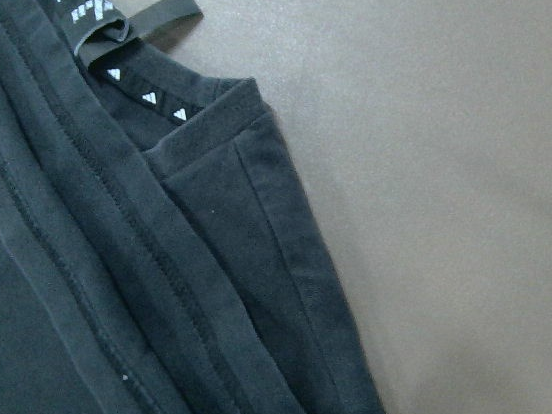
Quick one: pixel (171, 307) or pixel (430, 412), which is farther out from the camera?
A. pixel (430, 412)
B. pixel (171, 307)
B
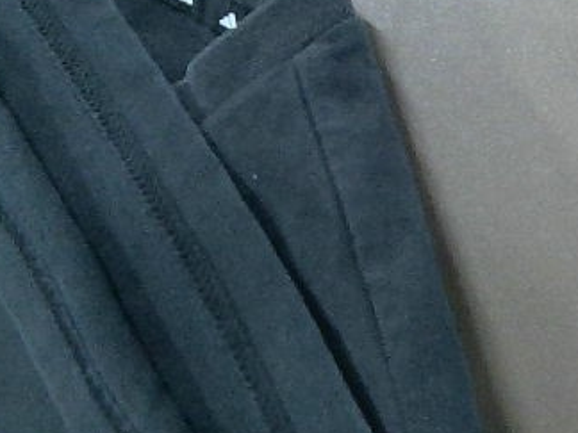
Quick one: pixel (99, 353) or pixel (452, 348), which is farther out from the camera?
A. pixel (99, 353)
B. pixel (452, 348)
A
